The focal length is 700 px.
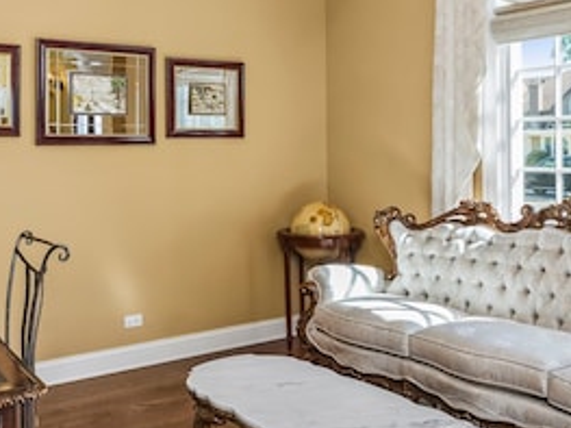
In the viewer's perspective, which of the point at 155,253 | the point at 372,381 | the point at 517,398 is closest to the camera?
the point at 517,398

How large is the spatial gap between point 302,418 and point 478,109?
2426 millimetres

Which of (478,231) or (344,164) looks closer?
(478,231)

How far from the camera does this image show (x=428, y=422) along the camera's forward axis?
2481mm

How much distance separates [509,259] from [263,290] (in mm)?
2053

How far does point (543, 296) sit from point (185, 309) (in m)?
2.40

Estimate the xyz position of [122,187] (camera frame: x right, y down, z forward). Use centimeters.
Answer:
(-105, -17, 454)

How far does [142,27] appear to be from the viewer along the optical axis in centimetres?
454

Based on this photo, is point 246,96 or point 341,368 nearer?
point 341,368

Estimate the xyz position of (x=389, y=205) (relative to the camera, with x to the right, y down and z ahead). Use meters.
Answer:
(0.74, -0.07, 4.97)

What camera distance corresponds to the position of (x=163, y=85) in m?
4.64

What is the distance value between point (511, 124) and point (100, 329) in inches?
112

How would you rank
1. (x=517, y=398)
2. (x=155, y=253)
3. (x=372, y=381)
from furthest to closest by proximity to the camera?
(x=155, y=253), (x=372, y=381), (x=517, y=398)

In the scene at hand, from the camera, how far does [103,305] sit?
4507mm

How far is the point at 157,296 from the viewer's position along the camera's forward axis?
4.73 metres

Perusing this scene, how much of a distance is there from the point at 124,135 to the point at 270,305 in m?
1.70

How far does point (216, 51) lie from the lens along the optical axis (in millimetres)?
4869

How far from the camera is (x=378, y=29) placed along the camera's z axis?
4.97 metres

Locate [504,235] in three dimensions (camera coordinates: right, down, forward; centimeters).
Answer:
(120, 12, 385)

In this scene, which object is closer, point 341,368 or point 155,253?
point 341,368

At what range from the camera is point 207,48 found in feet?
15.8

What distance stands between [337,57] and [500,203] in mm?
1795

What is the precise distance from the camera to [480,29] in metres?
4.18
